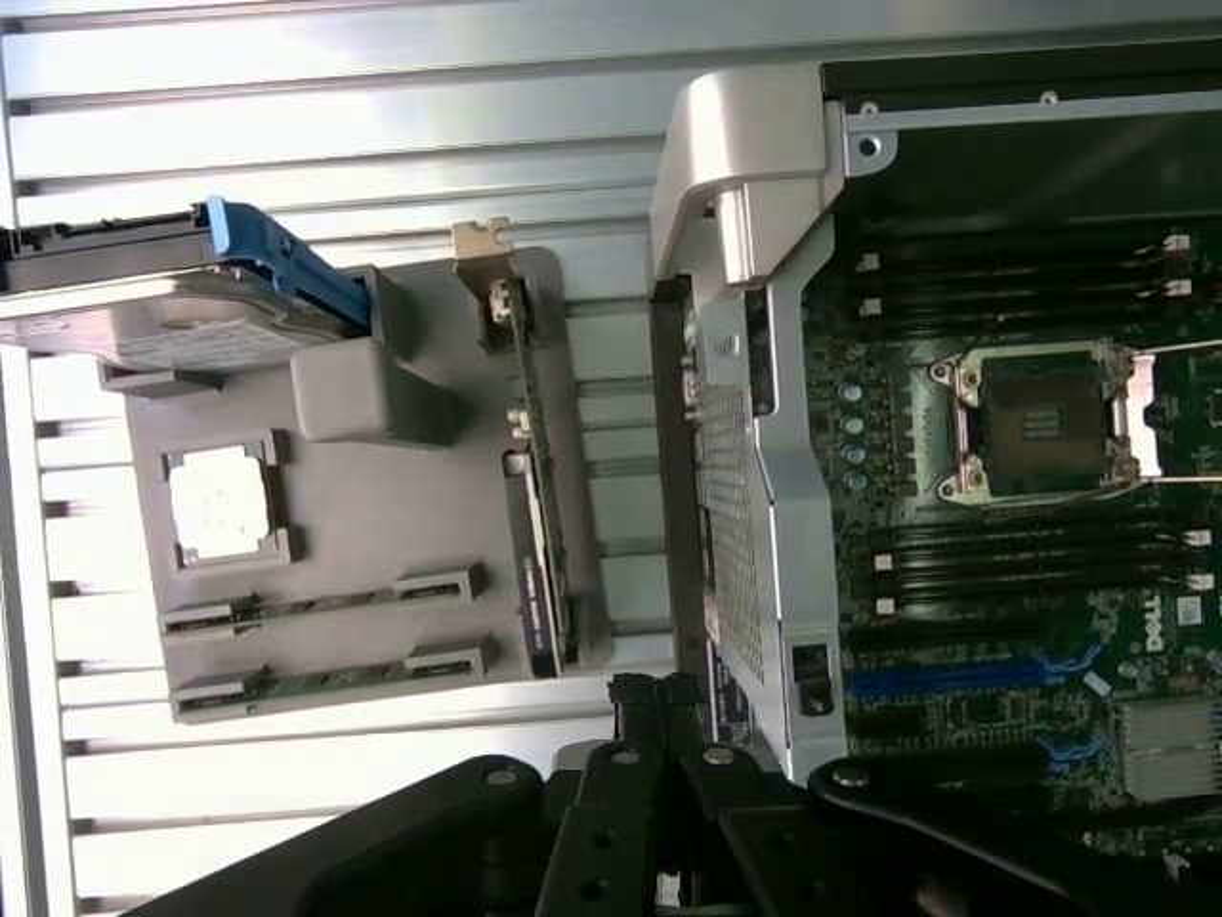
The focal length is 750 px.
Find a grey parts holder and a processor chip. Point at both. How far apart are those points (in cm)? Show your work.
Grey parts holder: pixel (396, 600), depth ≈ 34.5 cm
Processor chip: pixel (1041, 402), depth ≈ 35.2 cm
Difference in the image plane ≈ 31.6 cm
Depth difference = 35.2 - 34.5 = 0.7 cm
Straight-line distance = sqrt(difference in the image plane^2 + depth difference^2) = sqrt(31.6^2 + 0.7^2) = 31.6 cm
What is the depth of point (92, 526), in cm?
37.0
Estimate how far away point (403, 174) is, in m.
0.370
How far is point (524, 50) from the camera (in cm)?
36.9
